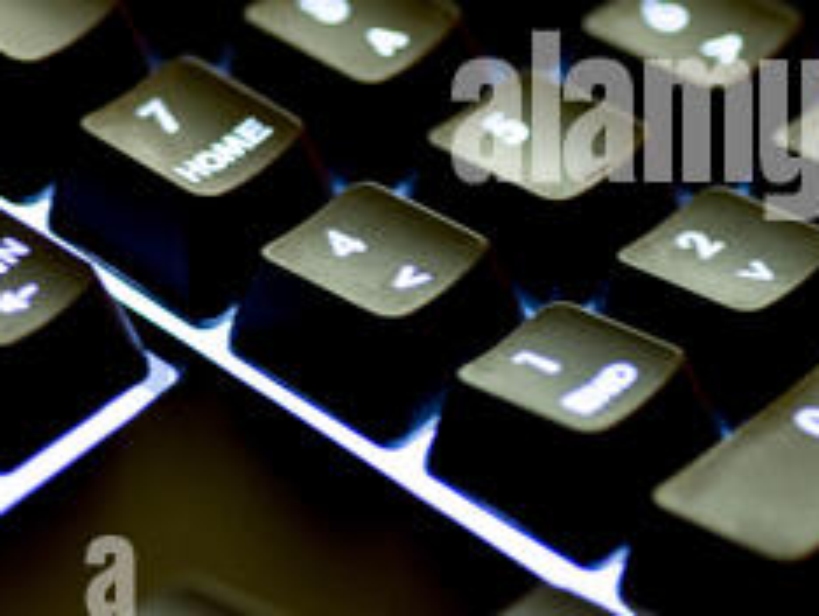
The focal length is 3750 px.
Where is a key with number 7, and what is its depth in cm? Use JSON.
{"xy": [187, 183], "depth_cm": 28.9}
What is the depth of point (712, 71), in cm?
30.5
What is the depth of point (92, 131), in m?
0.293
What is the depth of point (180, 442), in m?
0.286
